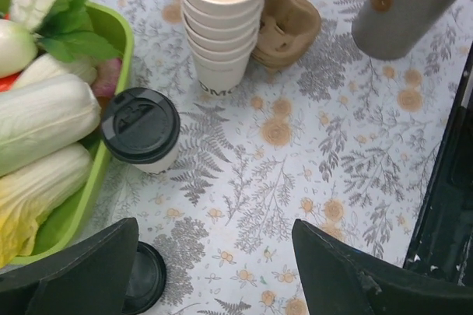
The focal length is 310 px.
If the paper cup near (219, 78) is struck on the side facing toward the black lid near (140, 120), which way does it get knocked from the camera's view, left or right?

Right.

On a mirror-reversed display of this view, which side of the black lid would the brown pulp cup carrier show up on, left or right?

Left.

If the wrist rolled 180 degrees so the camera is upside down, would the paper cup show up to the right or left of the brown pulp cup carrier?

Right.

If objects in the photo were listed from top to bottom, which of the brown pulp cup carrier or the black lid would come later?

The black lid.

